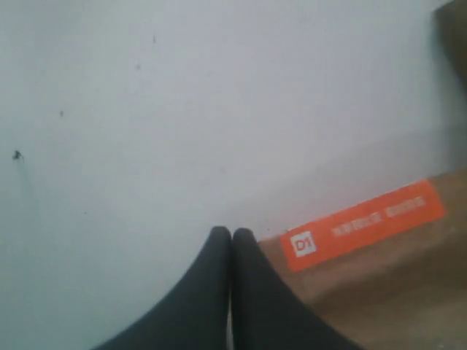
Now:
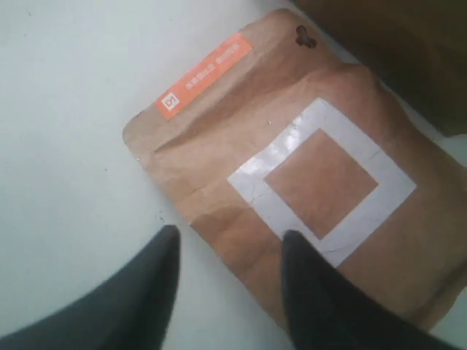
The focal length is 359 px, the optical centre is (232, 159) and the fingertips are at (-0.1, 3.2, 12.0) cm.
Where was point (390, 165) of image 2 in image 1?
out of view
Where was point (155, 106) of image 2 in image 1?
[280, 241]
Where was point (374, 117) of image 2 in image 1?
out of view
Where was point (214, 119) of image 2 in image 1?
[356, 300]
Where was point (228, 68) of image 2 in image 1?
[401, 231]
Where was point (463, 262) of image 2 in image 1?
out of view
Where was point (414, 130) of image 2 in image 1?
out of view
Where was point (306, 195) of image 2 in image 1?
out of view
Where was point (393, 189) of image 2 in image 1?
out of view
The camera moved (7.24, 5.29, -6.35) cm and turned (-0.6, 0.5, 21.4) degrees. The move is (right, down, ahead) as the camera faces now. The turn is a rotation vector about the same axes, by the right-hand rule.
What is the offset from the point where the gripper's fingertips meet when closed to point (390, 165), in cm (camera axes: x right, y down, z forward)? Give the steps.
In image 1: out of view, so can't triangulate
Depth ≈ 17.4 cm
Right of the camera = (x − centre x) × depth ÷ focal length = (390 − 232) × 17.4 ÷ 359 = 7.7 cm
Down from the camera = (y − centre y) × depth ÷ focal length = (165 − 159) × 17.4 ÷ 359 = 0.3 cm
From the fingertips = (right, down, depth) − fingertips = (7.7, 0.3, 17.4) − (-0.1, 3.2, 12.0) = (7.8, -2.9, 5.4) cm
Between the fingers? no
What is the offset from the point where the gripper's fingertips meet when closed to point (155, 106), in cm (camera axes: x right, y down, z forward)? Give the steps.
In image 1: (280, 241)
Lens distortion: small
Corrected for the turn = (280, 241) rotated by (0.6, -0.5, -21.4) degrees = (303, 215)
Parallax in x = 303 − 155 = 148 px
Pixels from centre = 303 − 232 = 71 px
Depth = (focal length × move right − pixels from centre × move ahead) ÷ parallax = (359 × 7.24 − 71 × (-6.35)) ÷ 148 = (2599.16 − (-450.85)) ÷ 148 = 3050.01 ÷ 148 = 20.6 cm
Right of the camera = (x − centre x) × depth ÷ focal length = (155 − 232) × 20.6 ÷ 359 = -4.4 cm
Down from the camera = (y − centre y) × depth ÷ focal length = (106 − 159) × 20.6 ÷ 359 = -3.0 cm
From the fingertips = (right, down, depth) − fingertips = (-4.4, -3.0, 20.6) − (-0.1, 3.2, 12.0) = (-4.3, -6.2, 8.6) cm
Between the fingers? no
